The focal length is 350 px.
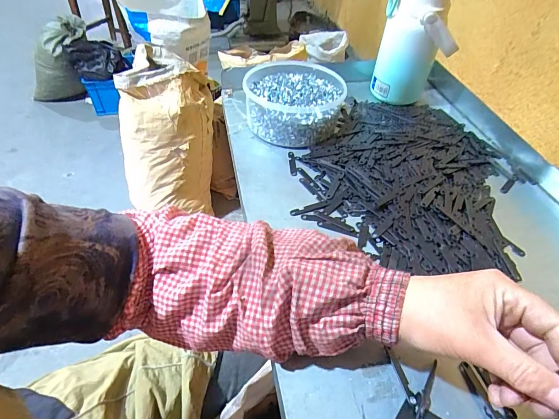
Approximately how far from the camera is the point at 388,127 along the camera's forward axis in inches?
21.83

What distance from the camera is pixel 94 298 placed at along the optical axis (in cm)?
24.9

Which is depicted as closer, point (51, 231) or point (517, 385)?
point (517, 385)

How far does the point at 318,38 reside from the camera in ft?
7.143

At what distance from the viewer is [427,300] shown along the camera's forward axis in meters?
0.239

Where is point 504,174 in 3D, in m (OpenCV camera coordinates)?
(0.313, -0.048, 0.483)

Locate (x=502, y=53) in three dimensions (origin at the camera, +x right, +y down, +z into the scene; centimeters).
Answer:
(90.8, -63.6, 141.6)

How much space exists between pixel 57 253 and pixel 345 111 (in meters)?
0.491

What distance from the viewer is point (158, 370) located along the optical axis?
498 mm

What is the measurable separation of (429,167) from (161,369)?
1.546 ft

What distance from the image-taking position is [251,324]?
26.7 centimetres

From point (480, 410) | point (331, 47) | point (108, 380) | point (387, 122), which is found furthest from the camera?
point (331, 47)

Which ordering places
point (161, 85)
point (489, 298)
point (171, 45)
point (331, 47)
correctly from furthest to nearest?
point (331, 47) → point (171, 45) → point (161, 85) → point (489, 298)

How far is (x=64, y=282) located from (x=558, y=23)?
5.184 ft

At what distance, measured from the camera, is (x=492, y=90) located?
4.848 feet

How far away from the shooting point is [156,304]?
0.283 m

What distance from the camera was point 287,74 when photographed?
56.1cm

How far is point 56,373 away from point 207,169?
956mm

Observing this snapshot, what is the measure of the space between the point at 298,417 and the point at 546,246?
0.341m

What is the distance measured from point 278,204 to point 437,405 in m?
0.254

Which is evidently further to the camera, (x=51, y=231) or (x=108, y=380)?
(x=108, y=380)

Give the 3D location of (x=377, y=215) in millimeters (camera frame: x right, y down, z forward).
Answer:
(116, 7, 413)
